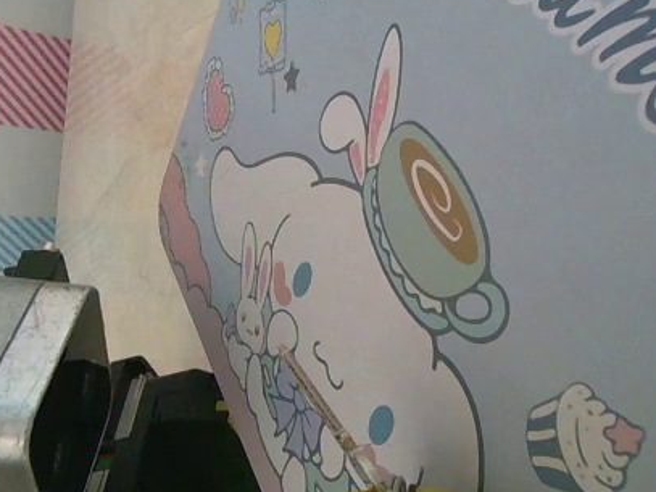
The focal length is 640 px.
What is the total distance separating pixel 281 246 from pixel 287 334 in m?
0.019

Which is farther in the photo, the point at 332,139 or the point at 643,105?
the point at 332,139

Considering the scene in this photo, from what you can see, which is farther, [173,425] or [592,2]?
[173,425]

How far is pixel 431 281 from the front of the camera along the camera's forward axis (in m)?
0.098

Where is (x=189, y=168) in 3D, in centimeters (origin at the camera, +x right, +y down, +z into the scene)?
(-3.7, -2.1, 17.9)

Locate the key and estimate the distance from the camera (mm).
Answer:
(337,425), 116 mm

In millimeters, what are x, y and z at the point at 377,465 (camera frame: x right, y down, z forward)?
(9, 38, 107)

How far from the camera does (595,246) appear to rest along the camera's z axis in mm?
75

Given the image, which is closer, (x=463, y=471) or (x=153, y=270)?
(x=463, y=471)

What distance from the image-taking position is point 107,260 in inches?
19.19

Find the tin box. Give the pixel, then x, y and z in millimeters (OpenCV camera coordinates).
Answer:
(605,225), at (34, -3, 74)

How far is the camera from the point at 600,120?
76 mm

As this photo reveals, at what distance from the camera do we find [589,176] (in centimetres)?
7.7

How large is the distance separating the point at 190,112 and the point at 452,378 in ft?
0.378

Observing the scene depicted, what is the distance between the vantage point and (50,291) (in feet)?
0.448

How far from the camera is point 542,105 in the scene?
0.272 feet

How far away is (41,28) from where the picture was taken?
61.8cm

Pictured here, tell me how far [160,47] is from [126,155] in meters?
0.084

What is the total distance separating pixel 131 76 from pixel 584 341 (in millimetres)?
423
